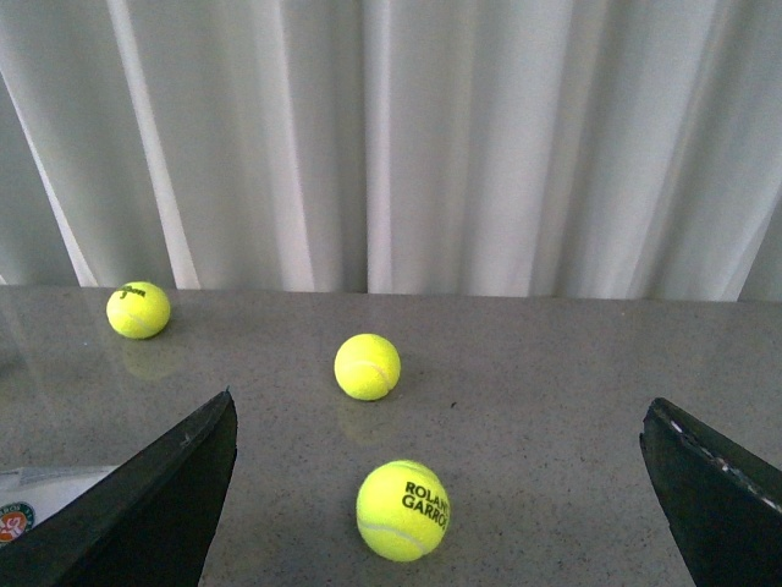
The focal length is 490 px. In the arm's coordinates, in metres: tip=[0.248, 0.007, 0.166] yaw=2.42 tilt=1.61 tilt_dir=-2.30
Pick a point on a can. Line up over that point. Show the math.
Can: pixel (36, 500)
Spot straight below the gripper: below the image
Offset right in the image ≈ -0.306 m
Offset up in the image ≈ 0.193 m
Image right, in the arm's axes = (cos(yaw), sin(yaw)) = (cos(2.42), sin(2.42)) = (-0.751, 0.661)
Image up, in the arm's axes = (-sin(yaw), cos(yaw)) = (-0.661, -0.751)
Move = offset right · image right + offset up · image up = -0.306 · (-0.751, 0.661) + 0.193 · (-0.661, -0.751) = (0.102, -0.347) m
Target = tip + move = (0.248, 0.007) + (0.102, -0.347) = (0.350, -0.340) m
Distance to move = √(0.102² + (-0.347)²) = 0.362 m
Lined up before moving (within 0.02 m)? 0.362 ≥ 0.02, so no
